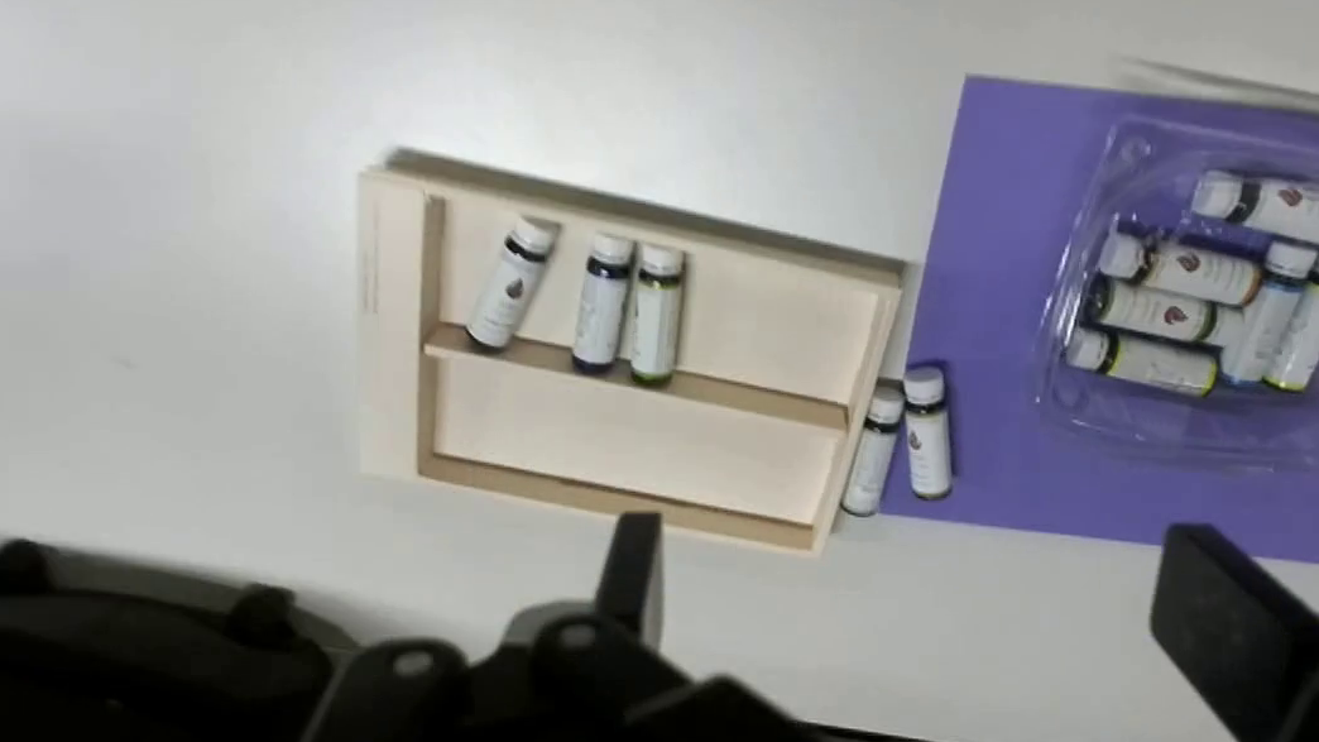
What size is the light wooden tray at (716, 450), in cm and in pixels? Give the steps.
True span ≈ 28.6 cm
Edges: (361, 308), (866, 400)
Apparent span = √((866 - 361)² + (400 - 308)²) = 513 px
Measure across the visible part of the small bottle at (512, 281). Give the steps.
True span ≈ 8.0 cm
Edges: (481, 349), (540, 222)
Apparent span = √((540 - 481)² + (349 - 222)²) = 140 px
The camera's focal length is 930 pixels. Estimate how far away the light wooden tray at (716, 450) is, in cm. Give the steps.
Distance = focal length × true span / apparent span = 930 × 28.6 / 513 = 51.8 cm
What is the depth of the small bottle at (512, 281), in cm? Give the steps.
Distance = focal length × true span / apparent span = 930 × 8.0 / 140 = 53.1 cm
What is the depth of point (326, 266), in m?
0.519
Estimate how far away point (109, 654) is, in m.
0.595
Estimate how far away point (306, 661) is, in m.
0.624
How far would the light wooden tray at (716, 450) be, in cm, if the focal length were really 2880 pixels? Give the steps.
Distance = focal length × true span / apparent span = 2880 × 28.6 / 513 = 160.6 cm
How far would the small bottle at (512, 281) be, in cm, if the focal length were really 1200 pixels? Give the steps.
Distance = focal length × true span / apparent span = 1200 × 8.0 / 140 = 68.6 cm
